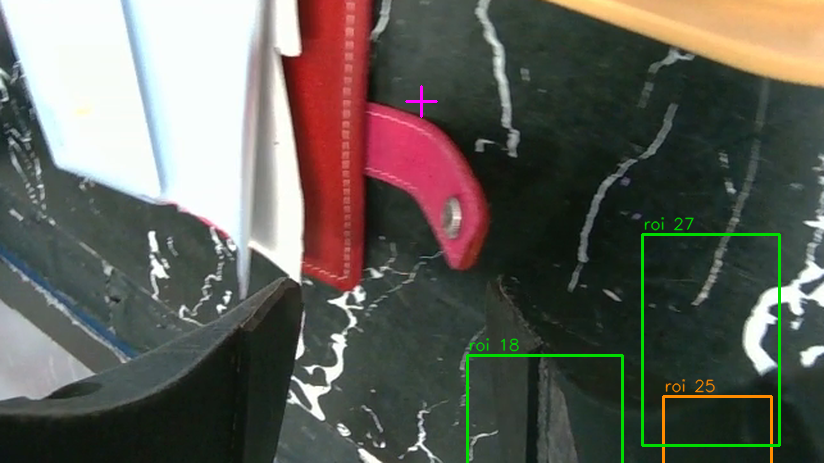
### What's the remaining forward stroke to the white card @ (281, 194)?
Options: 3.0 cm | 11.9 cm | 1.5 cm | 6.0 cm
3.0 cm

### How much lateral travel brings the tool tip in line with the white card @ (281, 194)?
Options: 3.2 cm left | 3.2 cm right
3.2 cm left

